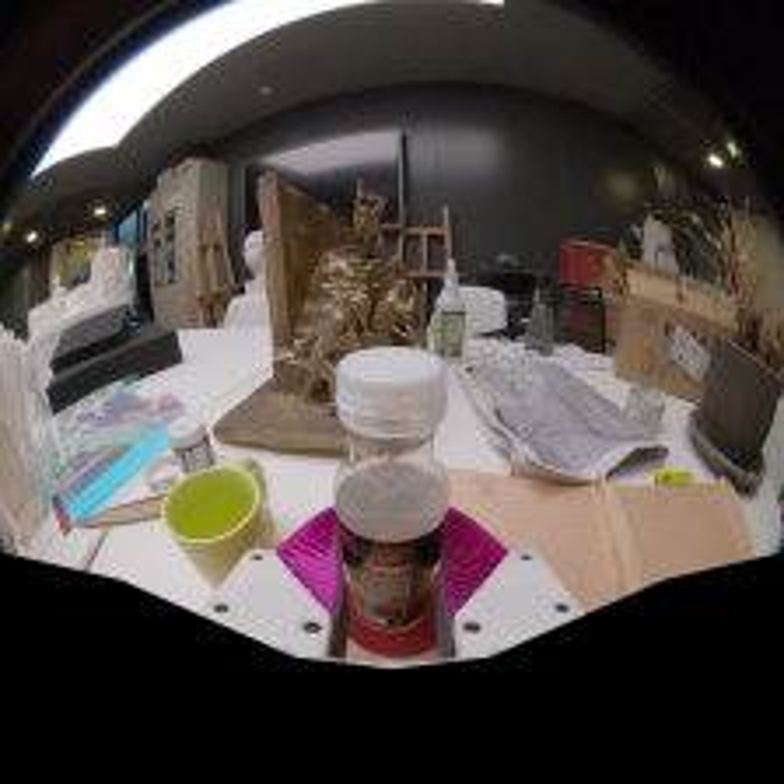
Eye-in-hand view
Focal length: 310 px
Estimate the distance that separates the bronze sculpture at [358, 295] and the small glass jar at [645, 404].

47.8 centimeters.

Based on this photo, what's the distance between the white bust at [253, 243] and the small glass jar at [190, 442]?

232.7 centimeters.

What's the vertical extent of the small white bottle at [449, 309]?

20.4 centimeters.

